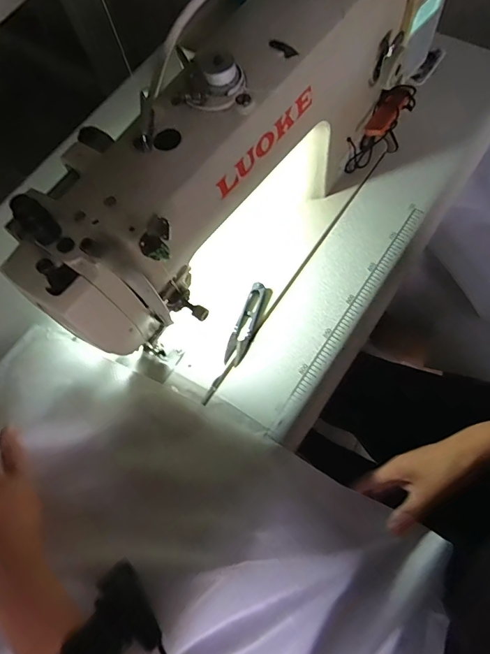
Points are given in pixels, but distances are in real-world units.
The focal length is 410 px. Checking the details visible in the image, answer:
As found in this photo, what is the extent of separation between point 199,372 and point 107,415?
11.0cm

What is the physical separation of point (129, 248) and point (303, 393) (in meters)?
0.257

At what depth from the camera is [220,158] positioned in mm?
312

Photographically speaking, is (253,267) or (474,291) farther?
(474,291)

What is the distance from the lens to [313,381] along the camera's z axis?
454mm

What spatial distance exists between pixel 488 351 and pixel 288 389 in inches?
16.76

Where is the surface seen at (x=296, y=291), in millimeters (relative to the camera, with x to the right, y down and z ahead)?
(62, -44, 496)

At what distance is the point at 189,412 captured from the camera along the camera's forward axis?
1.464 ft

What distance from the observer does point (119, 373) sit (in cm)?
46.2

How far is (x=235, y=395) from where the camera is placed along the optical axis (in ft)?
1.482

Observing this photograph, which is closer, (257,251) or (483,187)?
(257,251)

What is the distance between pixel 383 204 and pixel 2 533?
0.541m

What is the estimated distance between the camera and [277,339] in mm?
476

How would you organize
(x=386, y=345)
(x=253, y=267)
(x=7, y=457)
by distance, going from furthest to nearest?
(x=386, y=345) > (x=253, y=267) > (x=7, y=457)

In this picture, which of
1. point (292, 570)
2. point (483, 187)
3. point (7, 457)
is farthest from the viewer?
point (483, 187)

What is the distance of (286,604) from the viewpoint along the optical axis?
0.435 metres

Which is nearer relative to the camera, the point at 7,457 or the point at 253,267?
the point at 7,457

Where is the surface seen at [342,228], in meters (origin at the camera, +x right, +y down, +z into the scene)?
(0.124, -0.125, 0.522)

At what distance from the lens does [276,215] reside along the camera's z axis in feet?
1.697

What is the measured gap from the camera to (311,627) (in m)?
0.462

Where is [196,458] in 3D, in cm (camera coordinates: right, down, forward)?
(-5.1, 13.9, 43.1)

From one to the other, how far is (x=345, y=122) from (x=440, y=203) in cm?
18.5

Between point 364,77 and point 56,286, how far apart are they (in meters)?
0.387
